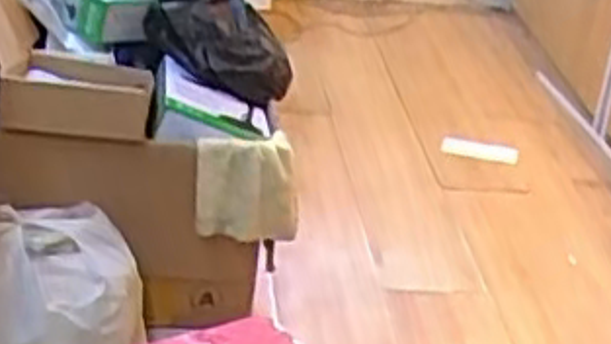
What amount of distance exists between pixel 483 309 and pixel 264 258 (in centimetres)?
40.6

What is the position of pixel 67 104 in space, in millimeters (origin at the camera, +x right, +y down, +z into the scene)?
(-348, -99, 1617)

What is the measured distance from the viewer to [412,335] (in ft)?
5.811

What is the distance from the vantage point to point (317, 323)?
5.426 feet

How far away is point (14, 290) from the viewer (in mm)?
1418

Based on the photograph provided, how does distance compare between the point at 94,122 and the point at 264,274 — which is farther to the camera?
the point at 264,274

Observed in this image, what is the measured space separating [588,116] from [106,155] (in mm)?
1314

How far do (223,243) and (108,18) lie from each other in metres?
0.581

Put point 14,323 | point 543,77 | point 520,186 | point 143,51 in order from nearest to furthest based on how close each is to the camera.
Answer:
1. point 14,323
2. point 143,51
3. point 520,186
4. point 543,77

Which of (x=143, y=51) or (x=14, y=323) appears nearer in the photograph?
(x=14, y=323)

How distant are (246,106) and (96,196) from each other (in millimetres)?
321

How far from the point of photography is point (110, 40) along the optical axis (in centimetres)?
201.4

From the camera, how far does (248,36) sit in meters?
1.817

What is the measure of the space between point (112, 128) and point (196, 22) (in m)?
0.364

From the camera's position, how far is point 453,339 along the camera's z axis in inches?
72.02

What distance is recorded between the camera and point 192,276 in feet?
5.587

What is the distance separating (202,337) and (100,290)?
0.551 feet

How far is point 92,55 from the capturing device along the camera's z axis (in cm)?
198.9

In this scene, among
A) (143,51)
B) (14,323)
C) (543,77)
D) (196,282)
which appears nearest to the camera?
(14,323)

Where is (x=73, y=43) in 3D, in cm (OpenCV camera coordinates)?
(-41.9, -23.0, 199.5)

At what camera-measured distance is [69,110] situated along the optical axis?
1614 mm

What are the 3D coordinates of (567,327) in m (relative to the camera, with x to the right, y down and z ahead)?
(0.451, 0.268, 1.917)
